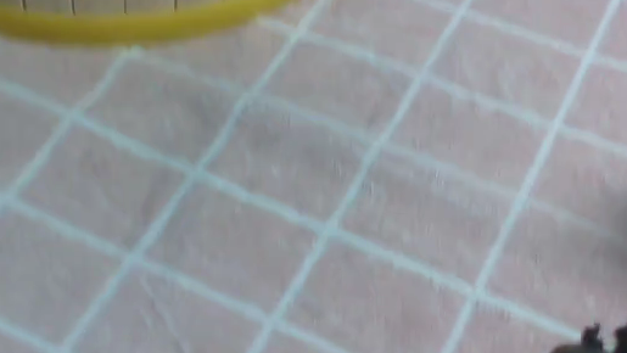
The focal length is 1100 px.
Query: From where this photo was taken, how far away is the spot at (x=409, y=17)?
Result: Roughly 42.7 cm.
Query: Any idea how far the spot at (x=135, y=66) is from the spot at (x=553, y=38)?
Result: Roughly 15.6 cm.
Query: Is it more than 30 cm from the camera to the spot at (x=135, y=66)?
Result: Yes.
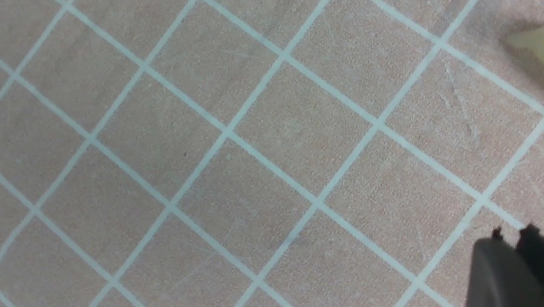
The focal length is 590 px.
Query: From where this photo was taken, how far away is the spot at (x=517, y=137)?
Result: Roughly 22.7 cm.
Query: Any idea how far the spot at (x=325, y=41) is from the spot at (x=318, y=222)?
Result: Roughly 7.5 cm.
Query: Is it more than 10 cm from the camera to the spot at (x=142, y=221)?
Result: Yes.
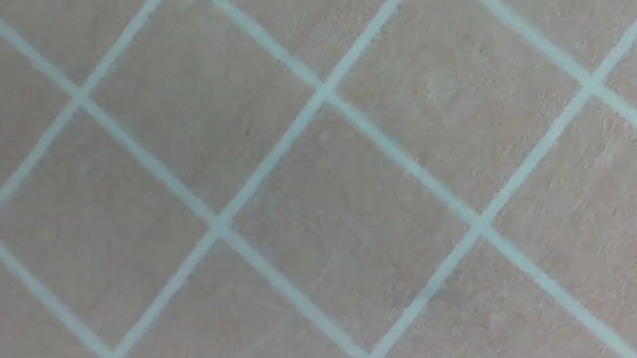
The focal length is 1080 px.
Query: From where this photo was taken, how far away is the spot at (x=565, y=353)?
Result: Roughly 24.2 cm.
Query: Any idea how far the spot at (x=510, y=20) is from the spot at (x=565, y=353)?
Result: Roughly 7.6 cm.
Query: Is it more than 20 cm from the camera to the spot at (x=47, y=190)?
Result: Yes.
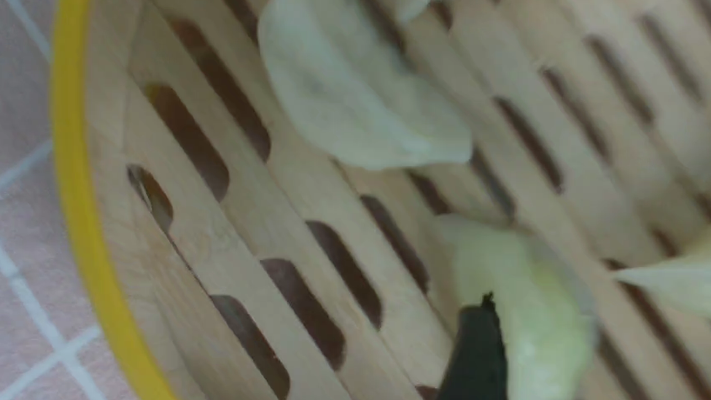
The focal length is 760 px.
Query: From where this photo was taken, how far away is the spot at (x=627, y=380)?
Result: Roughly 20.5 cm.
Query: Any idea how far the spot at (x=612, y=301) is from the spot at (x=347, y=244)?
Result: Roughly 7.3 cm.
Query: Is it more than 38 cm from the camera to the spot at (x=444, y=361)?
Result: No.
